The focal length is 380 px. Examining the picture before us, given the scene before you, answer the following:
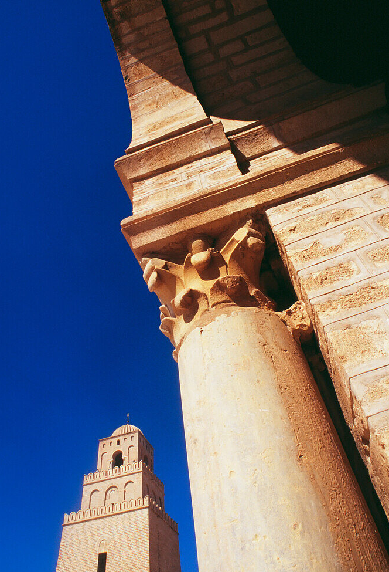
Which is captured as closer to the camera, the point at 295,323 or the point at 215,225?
the point at 295,323

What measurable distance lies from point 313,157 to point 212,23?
1942 mm

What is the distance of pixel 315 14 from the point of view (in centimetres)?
286

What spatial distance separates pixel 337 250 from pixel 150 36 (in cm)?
260

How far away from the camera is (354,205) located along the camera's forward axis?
1.76m

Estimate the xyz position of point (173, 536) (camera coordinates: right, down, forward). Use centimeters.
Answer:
(-128, 1551, 2354)

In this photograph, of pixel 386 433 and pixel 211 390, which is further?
pixel 211 390

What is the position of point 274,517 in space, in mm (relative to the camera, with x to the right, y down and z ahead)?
(226, 651, 1066)

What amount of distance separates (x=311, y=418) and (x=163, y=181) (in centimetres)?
167

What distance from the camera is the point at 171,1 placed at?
3.33 m

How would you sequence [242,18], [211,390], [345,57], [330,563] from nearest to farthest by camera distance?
1. [330,563]
2. [211,390]
3. [345,57]
4. [242,18]

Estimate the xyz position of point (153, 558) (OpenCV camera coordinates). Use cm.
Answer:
(-204, 1364, 1905)

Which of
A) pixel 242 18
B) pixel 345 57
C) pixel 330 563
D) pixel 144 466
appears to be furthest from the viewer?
pixel 144 466

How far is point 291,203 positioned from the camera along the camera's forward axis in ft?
6.49

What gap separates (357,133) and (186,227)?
1077mm

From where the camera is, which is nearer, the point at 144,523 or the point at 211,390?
the point at 211,390

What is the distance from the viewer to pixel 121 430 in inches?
1174

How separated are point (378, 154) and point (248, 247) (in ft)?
2.62

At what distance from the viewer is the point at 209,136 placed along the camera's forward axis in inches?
95.4

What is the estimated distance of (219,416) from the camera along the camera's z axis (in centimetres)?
134

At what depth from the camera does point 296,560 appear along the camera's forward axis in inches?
38.6

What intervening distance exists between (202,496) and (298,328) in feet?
2.53

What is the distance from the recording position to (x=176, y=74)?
116 inches
